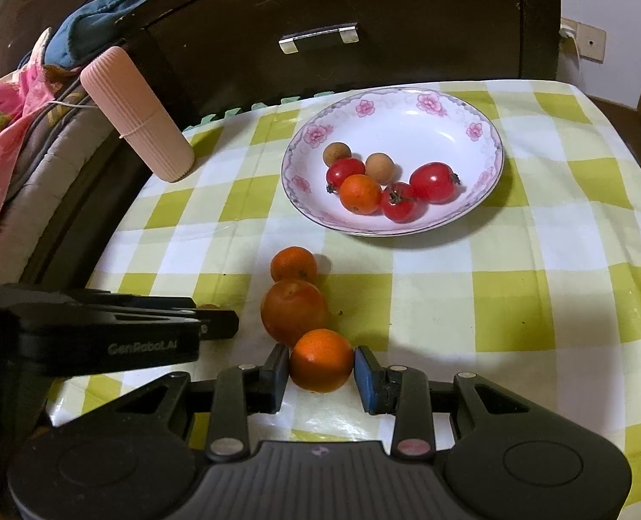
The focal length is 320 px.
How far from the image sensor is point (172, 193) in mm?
353

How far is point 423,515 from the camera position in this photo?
0.04 m

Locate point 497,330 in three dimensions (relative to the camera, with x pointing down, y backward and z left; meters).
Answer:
(0.043, -0.176, -0.112)

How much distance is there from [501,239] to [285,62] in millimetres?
319

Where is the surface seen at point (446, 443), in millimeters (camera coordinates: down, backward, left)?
(94, -136, -66)

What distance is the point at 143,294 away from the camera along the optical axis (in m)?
0.28

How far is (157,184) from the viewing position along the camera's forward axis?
1.231ft

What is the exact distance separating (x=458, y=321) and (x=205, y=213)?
25.7 cm

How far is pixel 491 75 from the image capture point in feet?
0.93

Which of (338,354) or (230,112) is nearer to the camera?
(338,354)

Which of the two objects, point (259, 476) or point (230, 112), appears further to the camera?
point (230, 112)

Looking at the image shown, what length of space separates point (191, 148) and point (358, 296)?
0.29m

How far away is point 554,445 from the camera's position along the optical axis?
4.5 centimetres

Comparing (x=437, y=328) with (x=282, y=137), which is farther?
(x=282, y=137)

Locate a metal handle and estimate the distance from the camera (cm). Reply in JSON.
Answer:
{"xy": [319, 38], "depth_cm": 28.9}

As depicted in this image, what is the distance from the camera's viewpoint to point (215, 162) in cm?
35.8

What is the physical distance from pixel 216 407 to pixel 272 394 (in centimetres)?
2.8

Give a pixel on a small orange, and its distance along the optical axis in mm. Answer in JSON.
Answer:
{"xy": [360, 194], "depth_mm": 222}

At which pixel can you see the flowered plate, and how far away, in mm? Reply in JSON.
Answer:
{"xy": [402, 111], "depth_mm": 284}

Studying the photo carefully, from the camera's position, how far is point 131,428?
0.05 m
